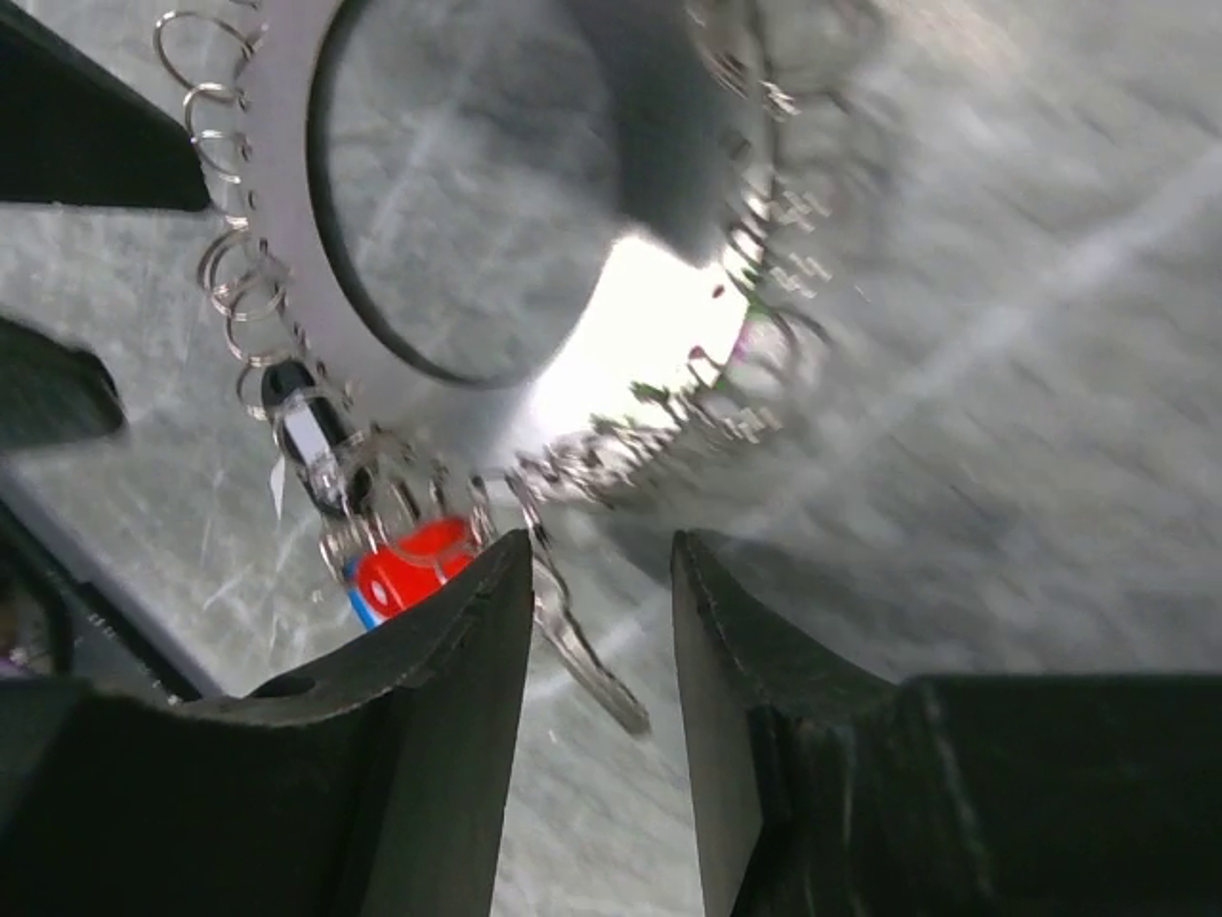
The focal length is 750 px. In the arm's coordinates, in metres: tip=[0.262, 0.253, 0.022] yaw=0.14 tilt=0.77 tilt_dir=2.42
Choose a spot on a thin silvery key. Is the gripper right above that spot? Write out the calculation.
Thin silvery key: pixel (575, 652)
Going straight down, the gripper lands at: (628, 528)
Error right in the image ≈ -0.015 m
Error up in the image ≈ -0.036 m
Image right, in the arm's axes = (cos(yaw), sin(yaw)) = (cos(0.14), sin(0.14)) = (0.990, 0.140)
Image up, in the arm's axes = (-sin(yaw), cos(yaw)) = (-0.140, 0.990)
Move = error right · image right + error up · image up = -0.015 · (0.990, 0.140) + (-0.036) · (-0.140, 0.990) = (-0.010, -0.038) m
Target = tip + move = (0.262, 0.253) + (-0.010, -0.038) = (0.252, 0.215) m
Length of the move = √((-0.010)² + (-0.038)²) = 0.039 m
Lined up (within 0.02 m)? 0.039 ≥ 0.02, so no
